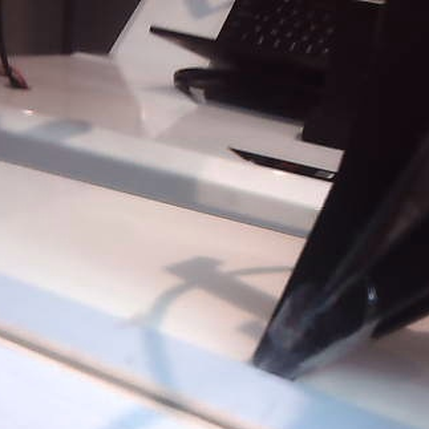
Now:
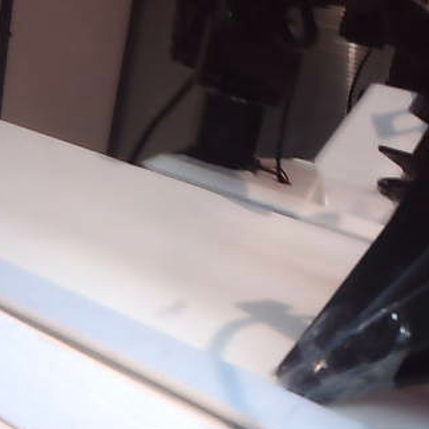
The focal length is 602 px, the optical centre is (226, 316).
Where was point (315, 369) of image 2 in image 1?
moved
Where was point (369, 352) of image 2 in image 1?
moved
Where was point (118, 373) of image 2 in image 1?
moved
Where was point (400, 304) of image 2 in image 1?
moved
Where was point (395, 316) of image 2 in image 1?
moved
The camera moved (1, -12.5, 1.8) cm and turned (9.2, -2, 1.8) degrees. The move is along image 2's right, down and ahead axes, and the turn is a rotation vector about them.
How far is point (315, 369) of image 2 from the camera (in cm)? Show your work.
Same point in image 1: it moved, so can't triangulate
Depth by eye: about 10.2 cm
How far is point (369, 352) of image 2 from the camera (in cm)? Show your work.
Same point in image 1: it moved, so can't triangulate
Depth by eye: about 9.6 cm
